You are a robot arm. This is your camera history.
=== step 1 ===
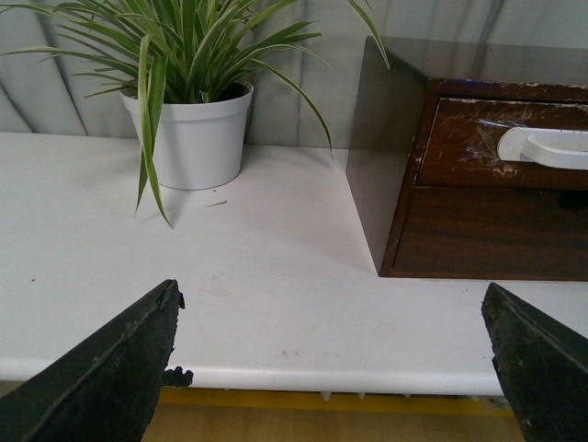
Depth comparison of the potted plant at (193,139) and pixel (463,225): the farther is the potted plant at (193,139).
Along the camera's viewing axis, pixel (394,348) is 33.0cm out.
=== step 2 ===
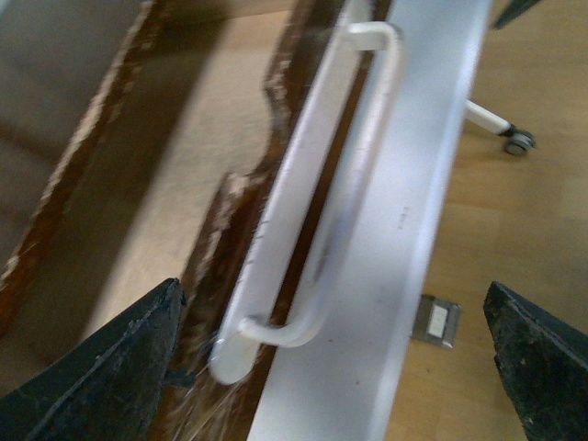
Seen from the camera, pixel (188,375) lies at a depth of 13.6cm.
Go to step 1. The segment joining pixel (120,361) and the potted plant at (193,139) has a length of 45.6cm.
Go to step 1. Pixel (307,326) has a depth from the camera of 34.6cm.
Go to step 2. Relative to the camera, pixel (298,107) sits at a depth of 16.4cm.
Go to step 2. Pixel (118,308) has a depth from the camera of 24.3cm.
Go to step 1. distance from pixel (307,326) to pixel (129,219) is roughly 28.5cm
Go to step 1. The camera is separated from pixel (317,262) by 42.7cm.
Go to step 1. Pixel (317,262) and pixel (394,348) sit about 13.4cm from each other.
